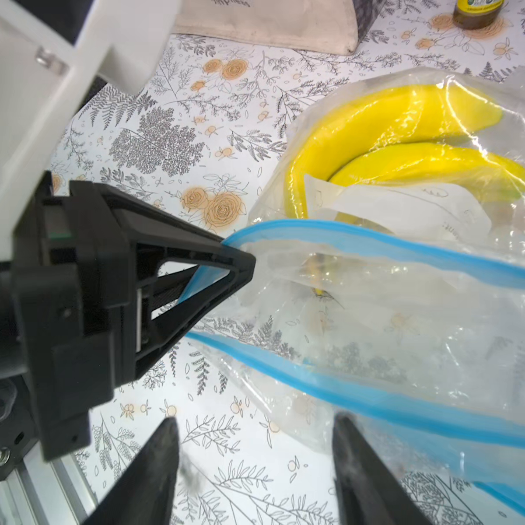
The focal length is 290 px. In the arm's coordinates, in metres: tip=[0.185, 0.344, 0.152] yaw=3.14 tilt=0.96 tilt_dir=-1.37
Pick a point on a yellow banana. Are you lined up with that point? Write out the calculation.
Yellow banana: at (496, 179)
Where the gripper would land if lowered straight down: (305, 429)
Offset right in the picture: about 0.154 m
Offset up in the picture: about 0.151 m
Picture right, in the arm's axes = (cos(yaw), sin(yaw)) = (cos(3.14), sin(3.14)) = (-1.000, 0.002)
Picture up, in the arm's axes = (-sin(yaw), cos(yaw)) = (-0.002, -1.000)
Move = offset right * picture right + offset up * picture up = 0.154 * (-1.000, 0.002) + 0.151 * (-0.002, -1.000) = (-0.154, -0.151) m
Target = tip + move = (0.185, 0.344) + (-0.154, -0.151) = (0.031, 0.193) m
Distance to move = sqrt((-0.154)^2 + (-0.151)^2) = 0.216 m
Lined up (within 0.02 m)? 0.216 >= 0.02, so no
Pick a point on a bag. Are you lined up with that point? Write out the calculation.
Bag: at (327, 26)
Where the gripper would land if lowered straight down: (305, 429)
Offset right in the picture: about 0.060 m
Offset up in the picture: about 0.415 m
Picture right, in the arm's axes = (cos(yaw), sin(yaw)) = (cos(3.14), sin(3.14)) = (-1.000, 0.002)
Picture up, in the arm's axes = (-sin(yaw), cos(yaw)) = (-0.002, -1.000)
Move = offset right * picture right + offset up * picture up = 0.060 * (-1.000, 0.002) + 0.415 * (-0.002, -1.000) = (-0.061, -0.415) m
Target = tip + move = (0.185, 0.344) + (-0.061, -0.415) = (0.124, -0.071) m
Distance to move = sqrt((-0.061)^2 + (-0.415)^2) = 0.419 m
Lined up (within 0.02 m)? 0.419 >= 0.02, so no
